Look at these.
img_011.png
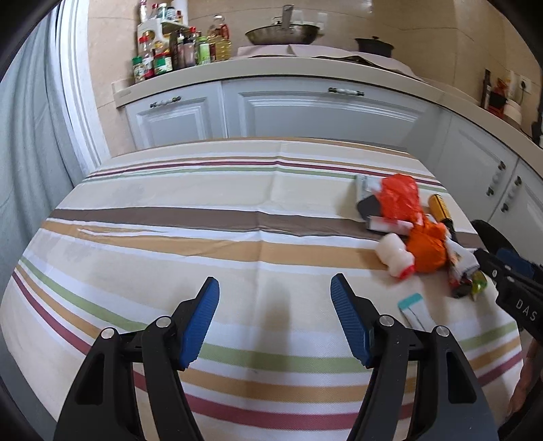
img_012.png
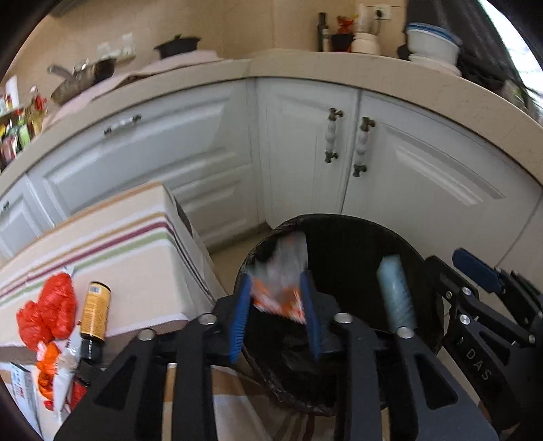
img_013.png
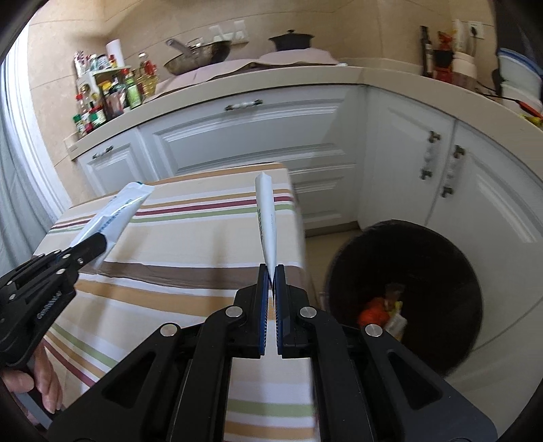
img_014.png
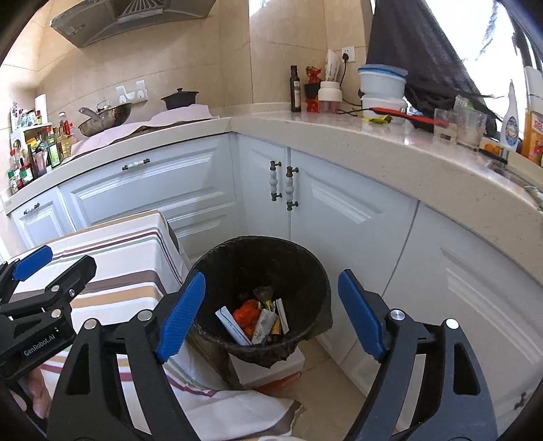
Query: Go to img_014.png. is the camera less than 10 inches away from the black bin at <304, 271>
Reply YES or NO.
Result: NO
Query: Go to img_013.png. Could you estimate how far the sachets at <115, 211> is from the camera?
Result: The distance between the lens and the sachets at <115, 211> is 6.0 inches.
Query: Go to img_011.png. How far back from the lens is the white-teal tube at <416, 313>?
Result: From where the picture was taken, the white-teal tube at <416, 313> is about 5.0 inches away.
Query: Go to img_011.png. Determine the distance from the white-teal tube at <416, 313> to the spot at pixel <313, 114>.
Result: The direct distance between the white-teal tube at <416, 313> and the spot at pixel <313, 114> works out to 25.6 inches.
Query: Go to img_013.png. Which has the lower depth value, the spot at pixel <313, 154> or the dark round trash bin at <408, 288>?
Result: Between the spot at pixel <313, 154> and the dark round trash bin at <408, 288>, the one that comes first in depth is the dark round trash bin at <408, 288>.
